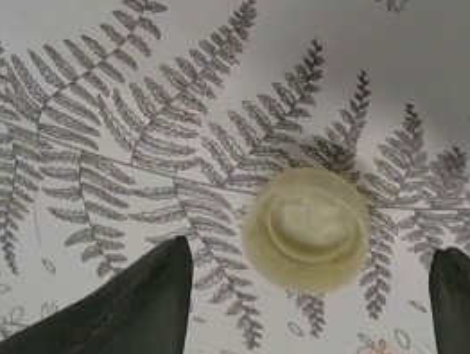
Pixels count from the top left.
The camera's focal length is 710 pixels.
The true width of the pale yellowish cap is 3.1 centimetres.
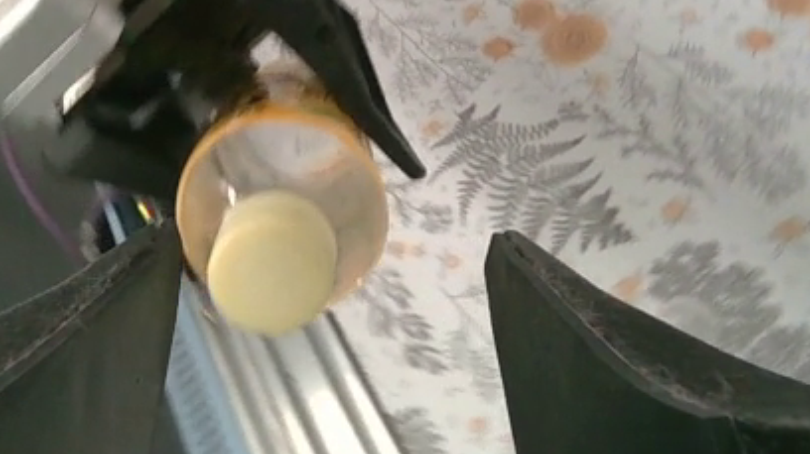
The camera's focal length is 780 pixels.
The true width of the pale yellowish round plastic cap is 2.9 centimetres.
